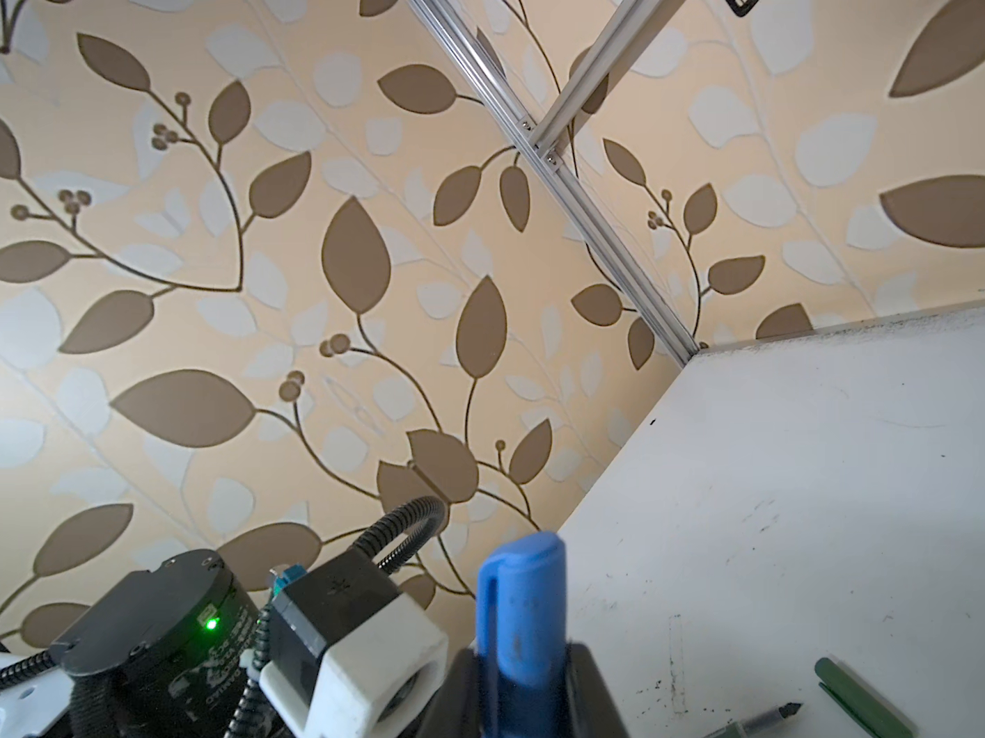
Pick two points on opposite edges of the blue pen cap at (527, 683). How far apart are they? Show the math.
Real size ≈ 1.5 cm
Opposite edges: (481, 683), (562, 683)
Size in pixels = 562 − 481 = 81 px
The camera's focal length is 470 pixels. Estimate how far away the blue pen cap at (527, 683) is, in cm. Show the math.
Distance = focal length × real size ÷ size in pixels = 470 × 1.5 ÷ 81 = 8.7 cm
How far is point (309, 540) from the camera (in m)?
0.656
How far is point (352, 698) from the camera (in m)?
0.121
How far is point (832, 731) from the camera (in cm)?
28.7
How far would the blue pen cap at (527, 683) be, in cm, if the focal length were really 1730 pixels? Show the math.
Distance = focal length × real size ÷ size in pixels = 1730 × 1.5 ÷ 81 = 32.0 cm
